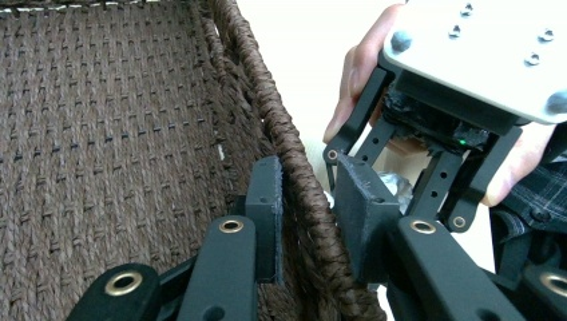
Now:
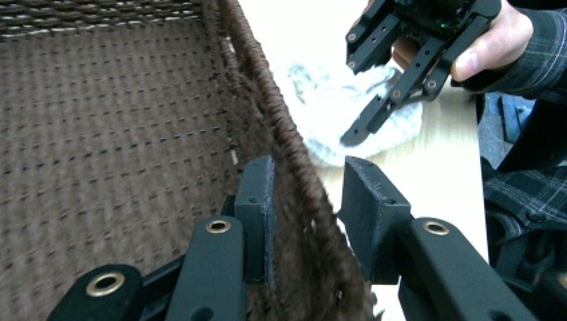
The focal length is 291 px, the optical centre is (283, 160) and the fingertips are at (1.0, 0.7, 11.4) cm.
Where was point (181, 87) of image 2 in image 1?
[162, 75]
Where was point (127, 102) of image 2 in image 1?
[102, 91]
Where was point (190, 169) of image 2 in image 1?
[172, 165]
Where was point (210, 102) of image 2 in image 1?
[195, 91]
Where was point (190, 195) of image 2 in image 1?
[172, 195]
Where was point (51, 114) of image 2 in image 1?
[14, 103]
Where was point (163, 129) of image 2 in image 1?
[142, 121]
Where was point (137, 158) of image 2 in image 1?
[112, 153]
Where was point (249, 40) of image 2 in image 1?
[235, 18]
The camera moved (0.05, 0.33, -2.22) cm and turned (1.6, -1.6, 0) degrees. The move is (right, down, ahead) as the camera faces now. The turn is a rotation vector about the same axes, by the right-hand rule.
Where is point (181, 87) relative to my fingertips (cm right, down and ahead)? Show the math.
Same point in image 1: (162, 75)
Lens distortion: small
Without the rotation = (162, 75) rotated by (-1.6, 1.6, 0) degrees = (172, 85)
Shift in x = 172 − 181 = -9 px, too small to triangulate
Depth ≈ 28.5 cm
Right of the camera = (x − centre x) × depth ÷ focal length = (181 − 283) × 28.5 ÷ 291 = -10.0 cm
Down from the camera = (y − centre y) × depth ÷ focal length = (87 − 160) × 28.5 ÷ 291 = -7.1 cm
From the fingertips = (right, down, depth) − fingertips = (-10.0, -7.1, 28.5) − (1.0, 0.7, 11.4) = (-11.0, -7.8, 17.1) cm
Would the fingertips close on that exact spot? no
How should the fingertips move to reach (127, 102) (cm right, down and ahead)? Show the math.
Same point in image 1: (102, 91)
Lens distortion: small
Without the rotation = (102, 91) rotated by (-1.6, 1.6, 0) degrees = (114, 101)
Shift in x = 114 − 127 = -13 px
Pixels from centre = 114 − 283 = -169 px
Depth = (focal length × move right − pixels from centre × move ahead) ÷ shift = (291 × 0.05 − (-169) × (-2.22)) ÷ (-13) = (14.55 − 375.18) ÷ (-13) = -360.63 ÷ (-13) = 27.7 cm
Right of the camera ≈ -15.0 cm
Down from the camera ≈ -5.6 cm
From the fingertips = (right, down, depth) − fingertips = (-15.0, -5.6, 27.7) − (1.0, 0.7, 11.4) = (-16.0, -6.3, 16.3) cm
Would the fingertips close on that exact spot? no
